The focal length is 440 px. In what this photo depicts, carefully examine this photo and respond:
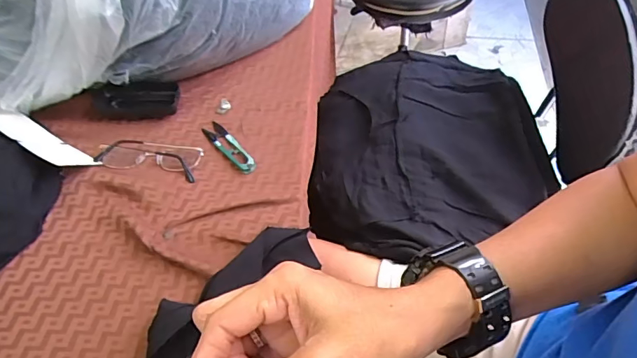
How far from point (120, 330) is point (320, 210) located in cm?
32.3

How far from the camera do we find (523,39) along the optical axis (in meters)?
1.667

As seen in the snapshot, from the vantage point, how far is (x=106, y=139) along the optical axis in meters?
0.564

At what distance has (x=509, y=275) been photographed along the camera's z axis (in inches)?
10.53

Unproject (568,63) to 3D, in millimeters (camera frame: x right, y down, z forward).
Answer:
(362, -167, 638)

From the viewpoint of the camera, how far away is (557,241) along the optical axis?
11.09 inches

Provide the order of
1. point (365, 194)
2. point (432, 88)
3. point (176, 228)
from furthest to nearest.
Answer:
1. point (432, 88)
2. point (365, 194)
3. point (176, 228)

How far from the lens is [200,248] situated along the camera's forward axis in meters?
0.457

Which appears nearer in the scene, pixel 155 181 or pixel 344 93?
pixel 155 181

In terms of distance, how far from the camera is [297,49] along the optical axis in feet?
2.176

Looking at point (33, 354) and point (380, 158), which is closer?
point (33, 354)

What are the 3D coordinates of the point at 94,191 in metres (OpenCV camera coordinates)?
(-0.256, 0.014, 0.502)

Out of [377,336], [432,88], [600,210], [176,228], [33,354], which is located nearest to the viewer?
[377,336]

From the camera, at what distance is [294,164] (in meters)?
0.520

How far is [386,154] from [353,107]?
0.134m

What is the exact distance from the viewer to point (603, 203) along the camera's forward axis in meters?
0.301

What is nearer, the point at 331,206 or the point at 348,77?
the point at 331,206

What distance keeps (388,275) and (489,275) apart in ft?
0.911

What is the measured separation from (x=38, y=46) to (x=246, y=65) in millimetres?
266

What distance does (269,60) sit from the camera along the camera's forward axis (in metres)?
0.650

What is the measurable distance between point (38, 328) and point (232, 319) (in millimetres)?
294

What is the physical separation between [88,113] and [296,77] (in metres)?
0.287

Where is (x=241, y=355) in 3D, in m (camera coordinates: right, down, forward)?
(-0.042, 0.096, 0.238)
